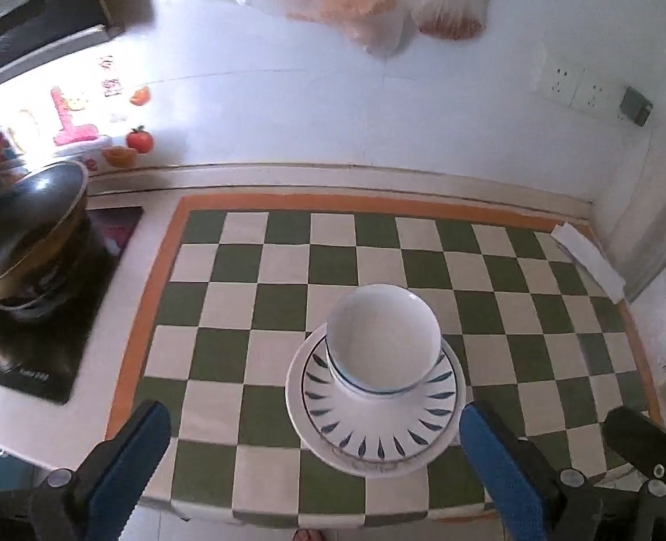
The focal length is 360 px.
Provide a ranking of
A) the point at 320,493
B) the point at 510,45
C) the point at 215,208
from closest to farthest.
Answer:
the point at 320,493, the point at 510,45, the point at 215,208

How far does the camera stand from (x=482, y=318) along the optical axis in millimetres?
493

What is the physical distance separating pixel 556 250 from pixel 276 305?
1.777 ft

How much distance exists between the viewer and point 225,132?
1.881 ft

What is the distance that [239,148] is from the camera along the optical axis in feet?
1.974

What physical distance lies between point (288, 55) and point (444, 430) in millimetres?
546

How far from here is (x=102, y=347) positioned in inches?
16.57

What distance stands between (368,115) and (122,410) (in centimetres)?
57.3

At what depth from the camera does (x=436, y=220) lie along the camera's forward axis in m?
0.621

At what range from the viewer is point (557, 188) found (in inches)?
25.31

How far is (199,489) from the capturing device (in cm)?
32.2

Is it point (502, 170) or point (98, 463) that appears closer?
point (98, 463)

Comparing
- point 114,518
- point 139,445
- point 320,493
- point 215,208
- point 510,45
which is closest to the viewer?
point 114,518

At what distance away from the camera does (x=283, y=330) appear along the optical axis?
1.520 ft

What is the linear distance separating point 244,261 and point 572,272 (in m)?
0.593

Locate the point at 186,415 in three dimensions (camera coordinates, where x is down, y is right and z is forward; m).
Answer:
(0.172, -0.175, 0.376)

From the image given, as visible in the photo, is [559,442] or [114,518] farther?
[559,442]

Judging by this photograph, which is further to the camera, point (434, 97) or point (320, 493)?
point (434, 97)

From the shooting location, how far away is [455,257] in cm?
56.7

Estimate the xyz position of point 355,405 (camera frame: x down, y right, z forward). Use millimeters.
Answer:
(152, 27, 384)

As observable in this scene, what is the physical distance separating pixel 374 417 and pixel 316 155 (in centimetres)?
45.1

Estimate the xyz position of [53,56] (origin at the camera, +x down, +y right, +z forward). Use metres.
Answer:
(-0.324, -0.394, 0.325)

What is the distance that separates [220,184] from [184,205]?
8.1 cm
